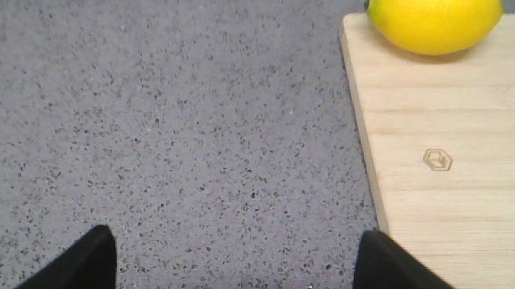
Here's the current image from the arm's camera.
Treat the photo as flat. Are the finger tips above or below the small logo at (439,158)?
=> Below
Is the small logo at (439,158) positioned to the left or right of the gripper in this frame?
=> Right
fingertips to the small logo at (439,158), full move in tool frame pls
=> 12.8 cm to the right, 4.3 cm down and 15.9 cm forward
